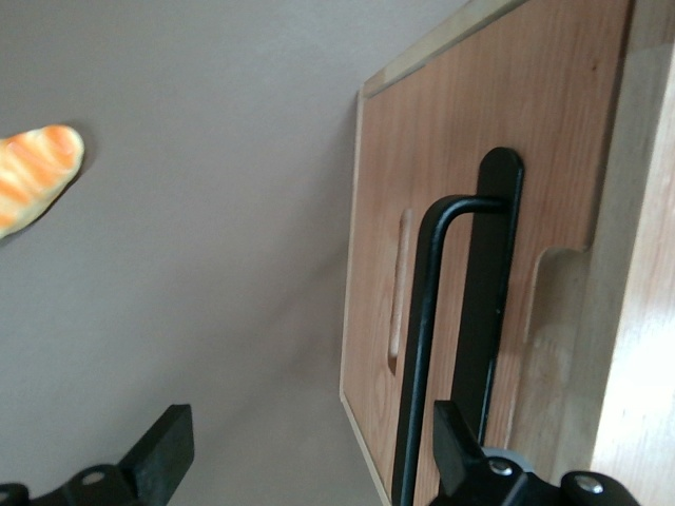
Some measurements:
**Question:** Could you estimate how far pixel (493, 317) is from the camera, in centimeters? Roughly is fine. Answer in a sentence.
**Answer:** The camera is 17 centimetres from pixel (493, 317).

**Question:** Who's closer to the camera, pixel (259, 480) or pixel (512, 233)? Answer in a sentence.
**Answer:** The closer one is pixel (512, 233).

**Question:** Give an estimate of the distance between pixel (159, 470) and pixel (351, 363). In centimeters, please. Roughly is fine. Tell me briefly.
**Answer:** ~30 centimetres

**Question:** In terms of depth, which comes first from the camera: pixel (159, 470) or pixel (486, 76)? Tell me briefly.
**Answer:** Should be pixel (159, 470).

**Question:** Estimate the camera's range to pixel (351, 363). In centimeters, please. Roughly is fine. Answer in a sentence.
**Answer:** That's 41 centimetres.

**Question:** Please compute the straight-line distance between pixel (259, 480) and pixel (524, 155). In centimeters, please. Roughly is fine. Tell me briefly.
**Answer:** Somewhere around 45 centimetres.

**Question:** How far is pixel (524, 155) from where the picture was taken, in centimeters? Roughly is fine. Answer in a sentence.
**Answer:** It's roughly 16 centimetres from the lens.

